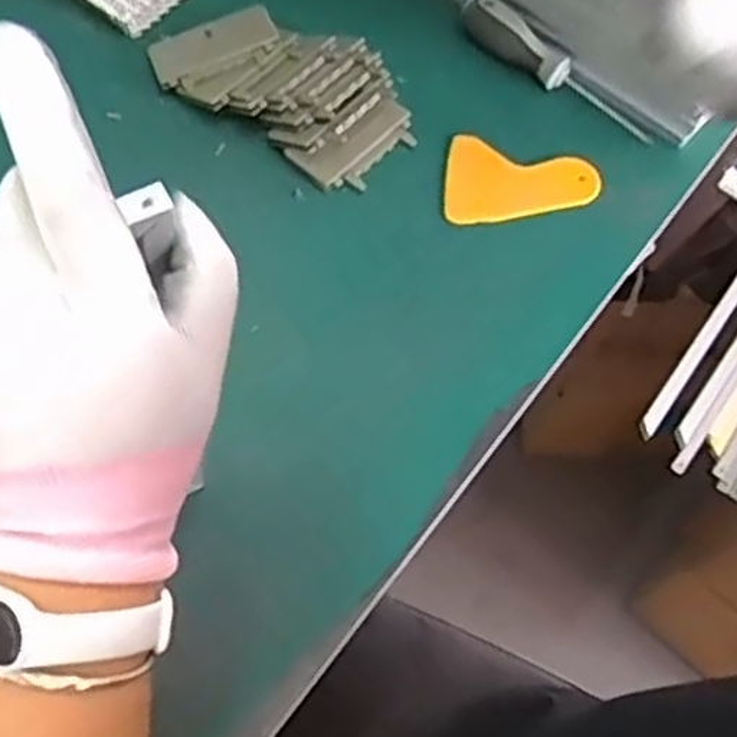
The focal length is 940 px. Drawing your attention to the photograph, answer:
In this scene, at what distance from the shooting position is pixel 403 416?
2.211 feet

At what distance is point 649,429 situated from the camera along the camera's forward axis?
0.77 metres

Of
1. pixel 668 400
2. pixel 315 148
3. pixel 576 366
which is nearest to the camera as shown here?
pixel 315 148

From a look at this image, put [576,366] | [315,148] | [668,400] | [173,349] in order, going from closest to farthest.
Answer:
[173,349] → [315,148] → [668,400] → [576,366]

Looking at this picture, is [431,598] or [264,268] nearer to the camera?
[264,268]

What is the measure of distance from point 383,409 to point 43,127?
451 millimetres

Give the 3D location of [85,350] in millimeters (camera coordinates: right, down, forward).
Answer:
(-82, -5, 269)

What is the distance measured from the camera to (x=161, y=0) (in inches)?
26.52

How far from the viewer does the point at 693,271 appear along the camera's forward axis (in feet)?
4.11

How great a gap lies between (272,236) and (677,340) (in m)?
0.64

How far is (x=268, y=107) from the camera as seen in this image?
0.62 metres

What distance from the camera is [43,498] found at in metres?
0.28

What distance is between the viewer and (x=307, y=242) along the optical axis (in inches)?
25.34

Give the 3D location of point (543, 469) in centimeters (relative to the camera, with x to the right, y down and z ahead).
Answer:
(23.2, 13.7, 126.5)

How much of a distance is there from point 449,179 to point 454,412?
6.20 inches

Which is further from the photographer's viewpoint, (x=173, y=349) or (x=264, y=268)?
(x=264, y=268)

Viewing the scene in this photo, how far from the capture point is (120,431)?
11.26 inches

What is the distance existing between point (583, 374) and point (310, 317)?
24.88 inches

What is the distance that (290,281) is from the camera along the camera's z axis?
0.66m

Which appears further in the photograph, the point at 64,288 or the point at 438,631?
the point at 438,631

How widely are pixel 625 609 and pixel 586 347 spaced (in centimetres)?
35.3

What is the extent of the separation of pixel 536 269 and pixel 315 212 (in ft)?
0.49

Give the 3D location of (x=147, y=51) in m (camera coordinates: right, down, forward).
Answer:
(-0.153, -0.218, 0.659)
